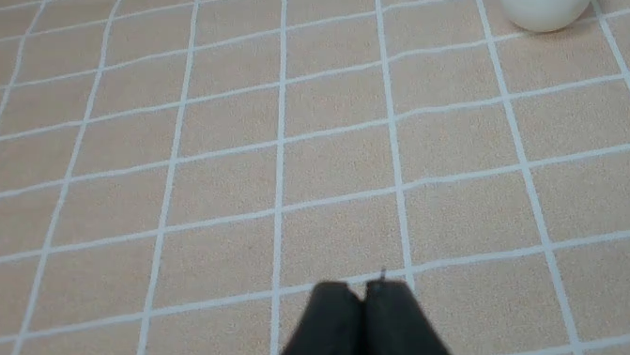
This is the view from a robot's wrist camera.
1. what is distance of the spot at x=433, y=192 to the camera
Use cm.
roughly 31.5 centimetres
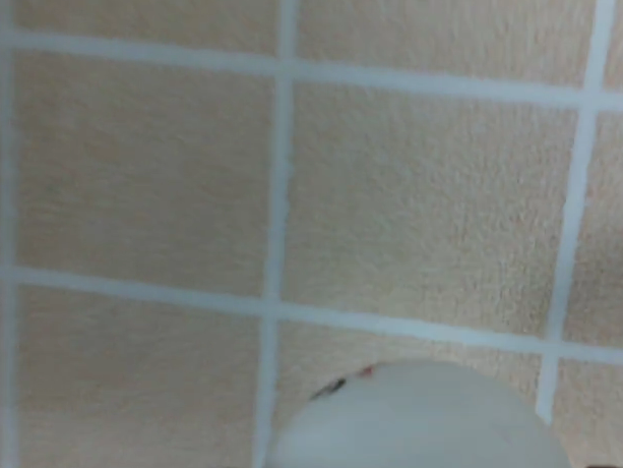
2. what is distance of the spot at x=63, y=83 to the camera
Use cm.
roughly 15.2 centimetres
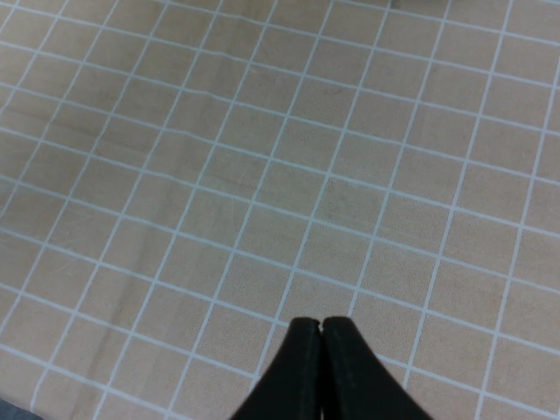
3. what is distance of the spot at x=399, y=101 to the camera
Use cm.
roughly 41.7 centimetres
